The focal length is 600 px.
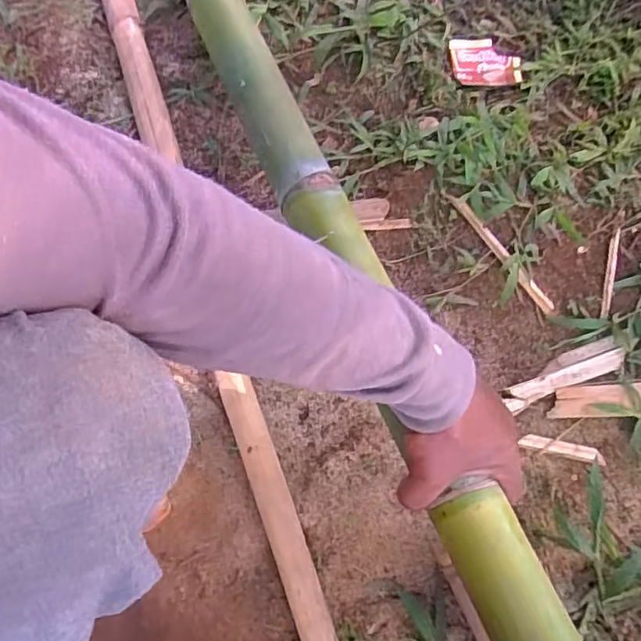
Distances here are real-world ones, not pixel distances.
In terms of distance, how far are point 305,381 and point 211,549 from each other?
0.29 metres

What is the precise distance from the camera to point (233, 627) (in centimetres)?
53.5

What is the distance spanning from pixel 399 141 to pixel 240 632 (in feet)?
1.76

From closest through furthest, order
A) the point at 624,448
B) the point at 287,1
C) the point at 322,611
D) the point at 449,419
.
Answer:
the point at 449,419
the point at 322,611
the point at 624,448
the point at 287,1

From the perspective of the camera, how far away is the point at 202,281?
11.14 inches

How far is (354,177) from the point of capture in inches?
27.30

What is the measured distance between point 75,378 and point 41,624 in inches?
3.65

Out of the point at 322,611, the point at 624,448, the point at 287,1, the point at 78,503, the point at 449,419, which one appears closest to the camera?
the point at 78,503

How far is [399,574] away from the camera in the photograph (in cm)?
55.3

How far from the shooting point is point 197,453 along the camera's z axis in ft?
1.92

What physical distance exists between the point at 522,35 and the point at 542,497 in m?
0.59

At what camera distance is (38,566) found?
0.655 ft

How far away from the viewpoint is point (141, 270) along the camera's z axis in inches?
10.48

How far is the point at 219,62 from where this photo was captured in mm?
660

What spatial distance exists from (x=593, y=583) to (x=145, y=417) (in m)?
0.50

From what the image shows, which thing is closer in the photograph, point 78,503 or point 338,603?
point 78,503

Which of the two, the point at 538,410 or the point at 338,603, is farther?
the point at 538,410

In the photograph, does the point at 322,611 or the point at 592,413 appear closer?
the point at 322,611

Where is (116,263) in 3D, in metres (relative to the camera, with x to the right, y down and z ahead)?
(-0.085, -0.023, 0.246)

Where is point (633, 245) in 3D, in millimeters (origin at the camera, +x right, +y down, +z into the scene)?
(362, -87, 688)

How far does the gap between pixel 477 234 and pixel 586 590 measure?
0.38m

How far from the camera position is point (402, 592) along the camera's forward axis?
1.798 feet

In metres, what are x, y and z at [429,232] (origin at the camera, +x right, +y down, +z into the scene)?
(0.125, -0.101, 0.681)
